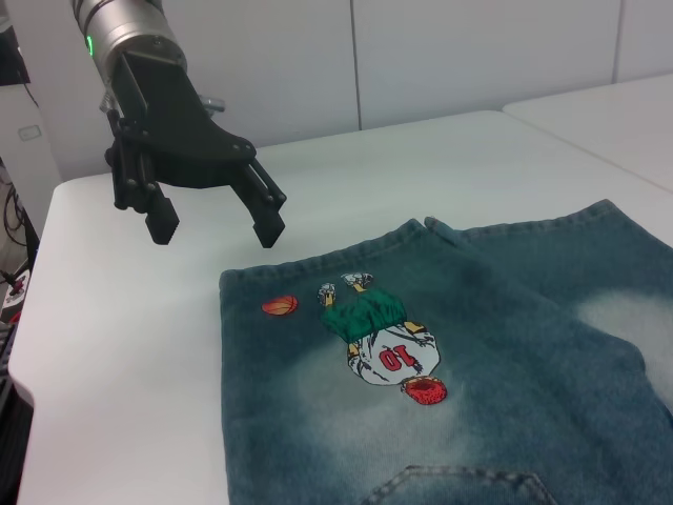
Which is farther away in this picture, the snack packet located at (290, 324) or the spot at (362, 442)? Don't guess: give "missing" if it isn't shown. missing
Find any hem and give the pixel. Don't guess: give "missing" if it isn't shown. (252, 274)
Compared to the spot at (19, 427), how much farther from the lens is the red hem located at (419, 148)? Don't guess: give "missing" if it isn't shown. missing
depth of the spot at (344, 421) 378 mm
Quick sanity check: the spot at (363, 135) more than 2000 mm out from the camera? nope
